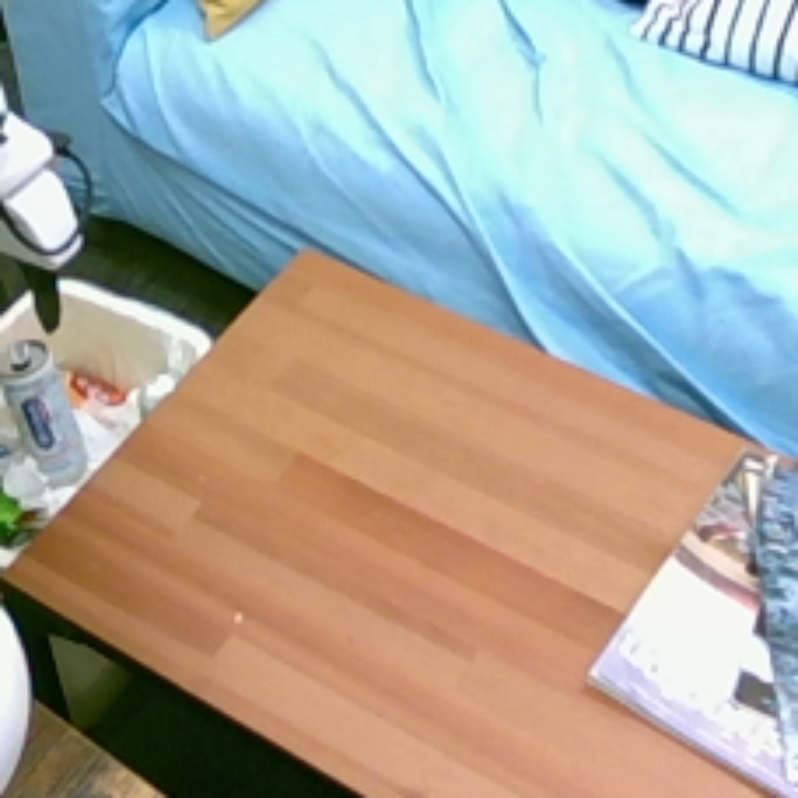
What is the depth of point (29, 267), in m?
1.18
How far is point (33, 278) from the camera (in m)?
1.19
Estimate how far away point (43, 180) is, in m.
1.11
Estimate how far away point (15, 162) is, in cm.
109.1
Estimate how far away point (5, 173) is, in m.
1.08
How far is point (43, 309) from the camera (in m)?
1.22
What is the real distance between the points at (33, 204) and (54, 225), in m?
0.03
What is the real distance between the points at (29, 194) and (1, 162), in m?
0.03
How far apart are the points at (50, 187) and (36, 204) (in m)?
0.02
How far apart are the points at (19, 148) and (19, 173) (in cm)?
2.2
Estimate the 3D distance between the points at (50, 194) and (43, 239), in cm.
3.7
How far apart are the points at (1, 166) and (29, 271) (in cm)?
12.2
